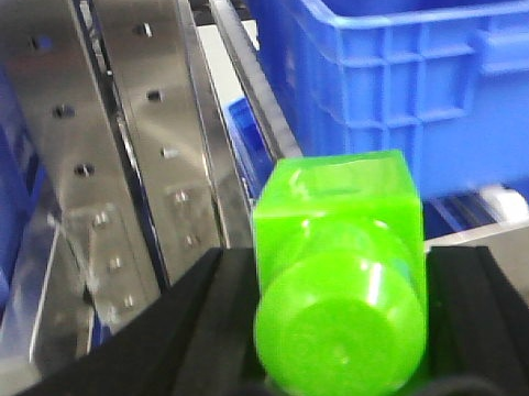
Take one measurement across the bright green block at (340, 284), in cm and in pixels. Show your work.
Real size ≈ 3.0 cm
Endpoints: (259, 285), (424, 283)
Apparent size = sqrt((424 - 259)^2 + (285 - 283)^2) = 165 px
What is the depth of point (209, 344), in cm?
9.2
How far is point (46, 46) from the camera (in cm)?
33.4
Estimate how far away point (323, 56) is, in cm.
40.1
